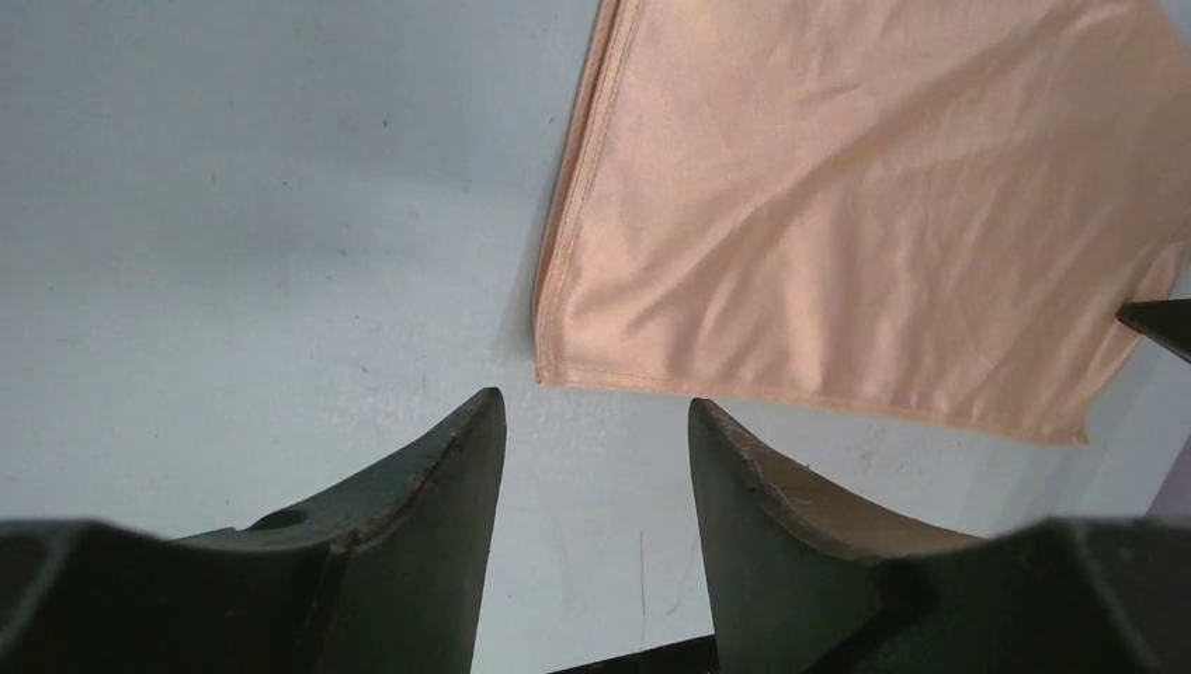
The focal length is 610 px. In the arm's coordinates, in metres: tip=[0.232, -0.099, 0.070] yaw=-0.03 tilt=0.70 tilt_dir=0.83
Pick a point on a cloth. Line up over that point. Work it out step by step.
Cloth: at (870, 211)
Spot straight below the gripper: (501, 332)
Offset right in the picture ≈ 0.173 m
Offset up in the picture ≈ 0.026 m
Picture right, in the arm's axes = (cos(yaw), sin(yaw)) = (cos(-0.03), sin(-0.03)) = (1.000, -0.030)
Picture up, in the arm's axes = (-sin(yaw), cos(yaw)) = (0.030, 1.000)
Move = offset right * picture right + offset up * picture up = 0.173 * (1.000, -0.030) + 0.026 * (0.030, 1.000) = (0.174, 0.021) m
Target = tip + move = (0.232, -0.099) + (0.174, 0.021) = (0.406, -0.078) m
Length of the move = sqrt(0.174^2 + 0.021^2) = 0.175 m
Already lined up (within 0.02 m)? 0.175 >= 0.02, so no
